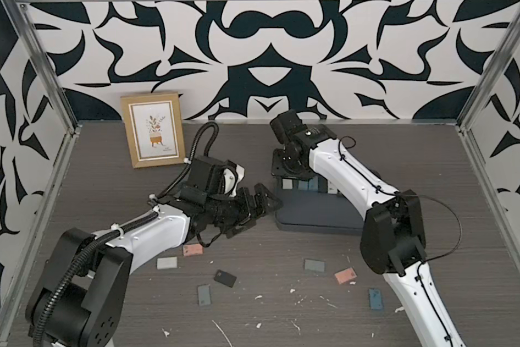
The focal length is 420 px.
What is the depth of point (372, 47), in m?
1.082
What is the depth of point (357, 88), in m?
1.188
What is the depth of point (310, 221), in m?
0.994
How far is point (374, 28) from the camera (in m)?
1.044
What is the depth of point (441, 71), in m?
1.148
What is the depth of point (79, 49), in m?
1.075
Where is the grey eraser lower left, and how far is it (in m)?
(203, 291), 0.901 m
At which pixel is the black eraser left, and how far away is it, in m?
(225, 278), 0.930 m
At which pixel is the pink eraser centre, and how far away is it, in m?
(348, 274), 0.928 m
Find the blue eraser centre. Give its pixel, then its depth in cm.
(375, 295), 89.5 cm
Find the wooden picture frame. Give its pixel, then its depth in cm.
(155, 130), 108.1 cm
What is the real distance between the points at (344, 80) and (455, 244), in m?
0.645
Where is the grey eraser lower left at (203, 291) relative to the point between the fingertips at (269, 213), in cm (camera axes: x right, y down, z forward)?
-14.1, 16.9, 0.1
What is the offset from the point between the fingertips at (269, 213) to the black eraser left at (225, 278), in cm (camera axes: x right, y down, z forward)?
-9.7, 14.8, 3.1
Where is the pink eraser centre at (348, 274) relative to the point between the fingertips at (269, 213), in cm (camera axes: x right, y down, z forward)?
17.8, 13.9, 2.9
